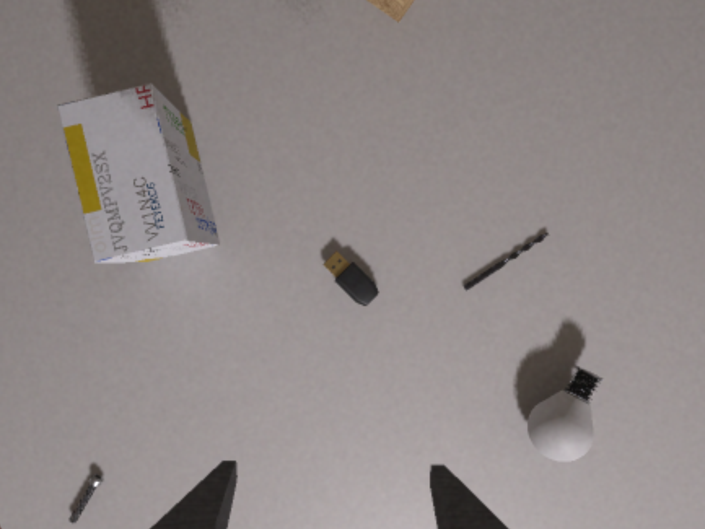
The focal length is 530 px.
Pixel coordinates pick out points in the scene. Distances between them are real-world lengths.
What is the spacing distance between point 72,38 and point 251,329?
8.40 inches

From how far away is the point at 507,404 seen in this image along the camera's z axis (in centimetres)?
33.9

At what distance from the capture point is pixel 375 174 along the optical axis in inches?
13.13

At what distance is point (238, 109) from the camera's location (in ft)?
1.080

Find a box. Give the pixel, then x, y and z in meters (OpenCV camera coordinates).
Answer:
[137, 176], at (-0.103, -0.042, 0.251)

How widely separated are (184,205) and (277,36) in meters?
0.136

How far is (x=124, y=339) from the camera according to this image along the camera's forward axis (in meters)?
0.328

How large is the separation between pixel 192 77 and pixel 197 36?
1.00 inches

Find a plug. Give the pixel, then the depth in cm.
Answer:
(352, 279), 32.3 cm

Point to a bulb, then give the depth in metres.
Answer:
(565, 420), 0.308 metres

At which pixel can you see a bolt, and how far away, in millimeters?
(87, 497), 322 millimeters

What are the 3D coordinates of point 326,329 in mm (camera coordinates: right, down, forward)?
(-17, 41, 333)

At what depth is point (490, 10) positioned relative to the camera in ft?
1.101

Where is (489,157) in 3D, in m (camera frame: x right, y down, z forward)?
(0.085, -0.067, 0.337)

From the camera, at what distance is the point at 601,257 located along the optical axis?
0.341 metres

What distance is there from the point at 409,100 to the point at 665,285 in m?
0.197

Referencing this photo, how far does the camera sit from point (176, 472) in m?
0.330

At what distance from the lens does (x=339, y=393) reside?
1.097 ft
